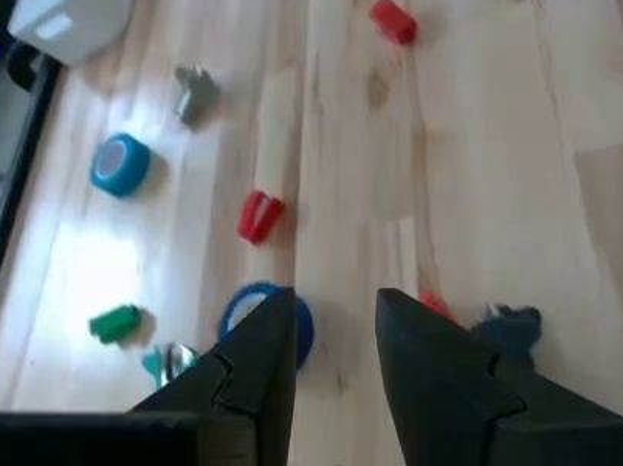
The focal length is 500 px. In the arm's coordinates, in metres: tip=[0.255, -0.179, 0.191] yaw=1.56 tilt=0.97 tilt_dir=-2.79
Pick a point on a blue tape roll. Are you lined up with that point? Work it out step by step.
Blue tape roll: at (120, 167)
Going straight down, the gripper lands at: (484, 436)
Offset right in the picture ≈ -0.284 m
Offset up in the picture ≈ 0.260 m
Picture right, in the arm's axes = (cos(yaw), sin(yaw)) = (cos(1.56), sin(1.56)) = (0.011, 1.000)
Picture up, in the arm's axes = (-sin(yaw), cos(yaw)) = (-1.000, 0.011)
Move = offset right × picture right + offset up × picture up = -0.284 × (0.011, 1.000) + 0.260 × (-1.000, 0.011) = (-0.263, -0.281) m
Goal = tip + move = (0.255, -0.179) + (-0.263, -0.281) = (-0.008, -0.460) m
Length of the move = √((-0.263)² + (-0.281)²) = 0.385 m
Lined up (within 0.02 m)? 0.385 ≥ 0.02, so no
